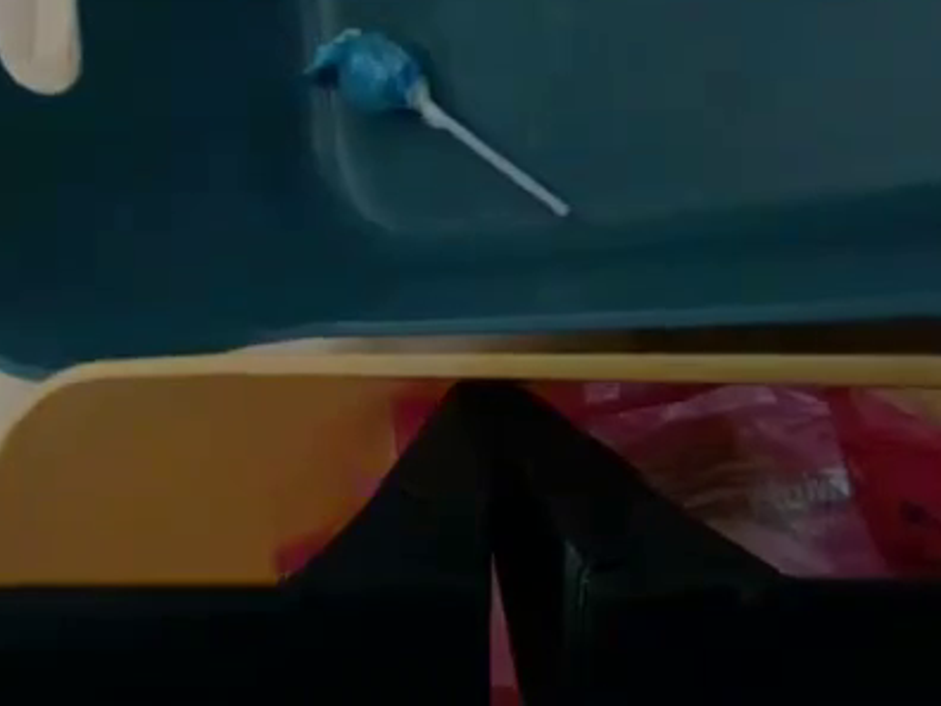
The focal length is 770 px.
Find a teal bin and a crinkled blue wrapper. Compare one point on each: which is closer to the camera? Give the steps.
Teal bin: pixel (835, 146), depth ~ 16.9 cm
Crinkled blue wrapper: pixel (364, 62), depth ~ 22.7 cm
Depths: 16.9 < 22.7
Closer to the camera: teal bin
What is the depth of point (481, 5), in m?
0.212
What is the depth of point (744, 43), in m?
0.176
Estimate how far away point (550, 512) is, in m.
0.069
